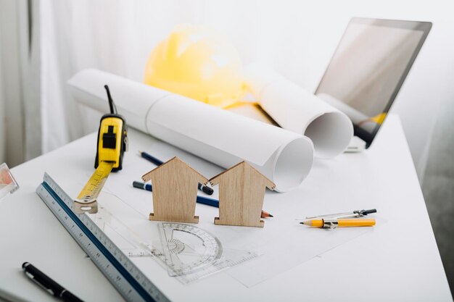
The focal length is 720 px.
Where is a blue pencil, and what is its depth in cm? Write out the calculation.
Pixel: (198, 200)
Endpoints: (133, 184), (272, 216)
Size in pixels = √((272 - 133)² + (216 - 184)²) = 143 px
True size ≈ 19.0 cm
Depth = focal length · true size / size in pixels = 720 · 19.0 / 143 = 95.7 cm
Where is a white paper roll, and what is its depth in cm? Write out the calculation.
Pixel: (201, 128)
Endpoints: (70, 80), (310, 167)
Size in pixels = √((310 - 70)² + (167 - 80)²) = 255 px
True size ≈ 37.7 cm
Depth = focal length · true size / size in pixels = 720 · 37.7 / 255 = 106.4 cm
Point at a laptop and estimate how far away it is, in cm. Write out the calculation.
Pixel: (370, 72)
Endpoints: (347, 150), (394, 21)
Size in pixels = √((394 - 347)² + (150 - 21)²) = 137 px
True size ≈ 22.7 cm
Depth = focal length · true size / size in pixels = 720 · 22.7 / 137 = 119.3 cm
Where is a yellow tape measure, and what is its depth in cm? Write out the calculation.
Pixel: (104, 157)
Endpoints: (86, 211), (108, 87)
Size in pixels = √((108 - 86)² + (211 - 87)²) = 126 px
True size ≈ 17.9 cm
Depth = focal length · true size / size in pixels = 720 · 17.9 / 126 = 102.3 cm
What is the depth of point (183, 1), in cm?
153.8
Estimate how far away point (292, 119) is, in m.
1.108
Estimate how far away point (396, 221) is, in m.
0.932
